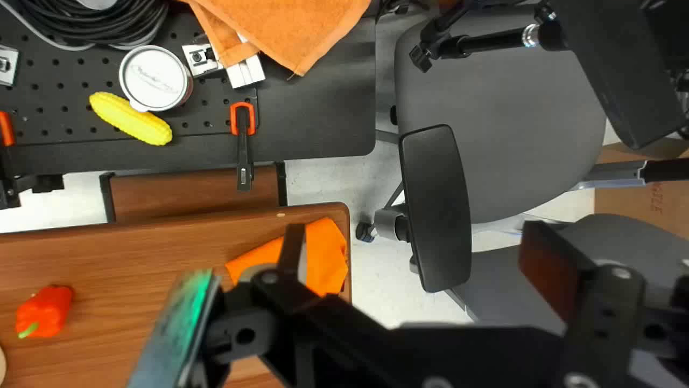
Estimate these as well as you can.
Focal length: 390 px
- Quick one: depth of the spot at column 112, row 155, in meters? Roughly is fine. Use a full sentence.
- Along the camera's viewing axis, the spot at column 112, row 155 is 0.47 meters out.
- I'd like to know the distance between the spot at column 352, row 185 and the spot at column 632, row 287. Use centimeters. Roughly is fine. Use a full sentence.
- As the crow flies, the spot at column 352, row 185 to the spot at column 632, row 287 is 121 centimeters.
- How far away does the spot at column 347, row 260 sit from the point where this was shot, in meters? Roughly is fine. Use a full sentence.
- Seen from the camera, the spot at column 347, row 260 lies at a depth of 0.57 meters.
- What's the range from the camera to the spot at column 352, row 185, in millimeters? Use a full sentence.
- The spot at column 352, row 185 lies at roughly 1317 millimeters from the camera.
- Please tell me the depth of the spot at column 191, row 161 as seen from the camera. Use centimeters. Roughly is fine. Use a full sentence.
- The distance from the camera to the spot at column 191, row 161 is 49 centimeters.
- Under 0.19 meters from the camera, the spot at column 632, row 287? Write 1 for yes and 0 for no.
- 1
